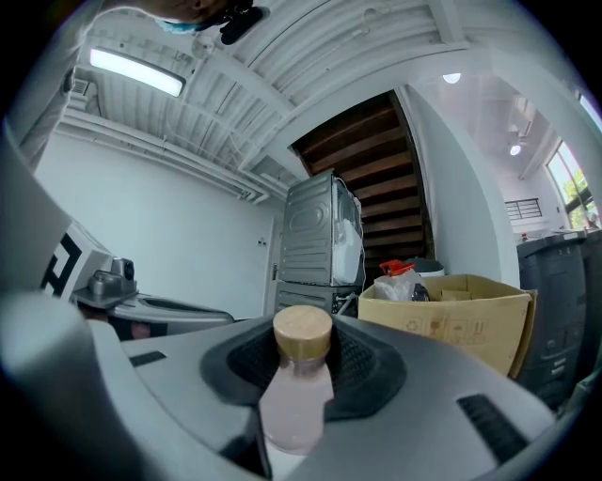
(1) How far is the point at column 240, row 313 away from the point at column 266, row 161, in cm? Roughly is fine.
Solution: 252 centimeters
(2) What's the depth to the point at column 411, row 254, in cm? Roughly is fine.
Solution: 189 centimeters
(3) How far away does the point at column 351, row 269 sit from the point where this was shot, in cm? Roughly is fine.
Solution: 88 centimeters
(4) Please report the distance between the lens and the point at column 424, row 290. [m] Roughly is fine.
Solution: 0.46 meters
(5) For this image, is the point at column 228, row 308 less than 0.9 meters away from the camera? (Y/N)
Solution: N
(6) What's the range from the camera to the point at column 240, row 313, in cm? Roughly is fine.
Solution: 222 centimeters
